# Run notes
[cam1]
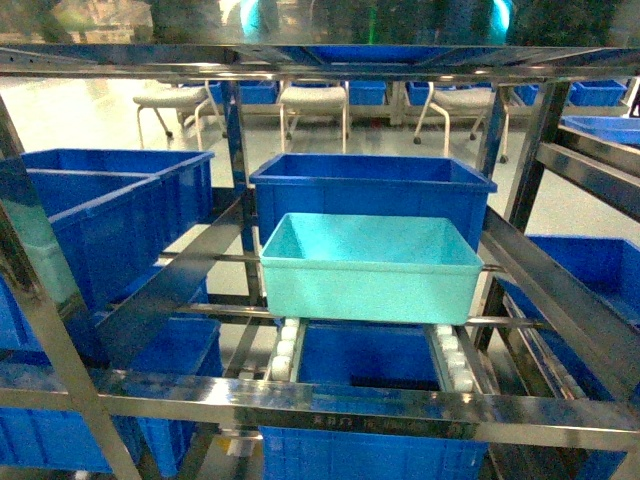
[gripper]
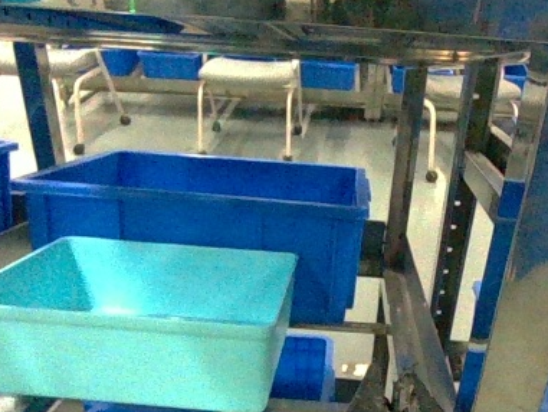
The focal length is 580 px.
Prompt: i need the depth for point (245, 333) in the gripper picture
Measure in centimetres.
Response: 55.0

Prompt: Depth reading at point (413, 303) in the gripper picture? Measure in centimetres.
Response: 85.3

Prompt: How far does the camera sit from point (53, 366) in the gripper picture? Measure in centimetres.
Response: 58.9

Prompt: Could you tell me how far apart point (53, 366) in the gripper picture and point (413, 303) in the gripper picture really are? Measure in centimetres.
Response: 50.5

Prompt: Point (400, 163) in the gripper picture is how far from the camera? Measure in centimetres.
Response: 97.9

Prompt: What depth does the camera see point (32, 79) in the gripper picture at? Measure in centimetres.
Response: 107.5

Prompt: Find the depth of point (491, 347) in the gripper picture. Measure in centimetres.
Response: 29.2

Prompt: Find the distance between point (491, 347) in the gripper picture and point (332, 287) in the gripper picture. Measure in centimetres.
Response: 51.1

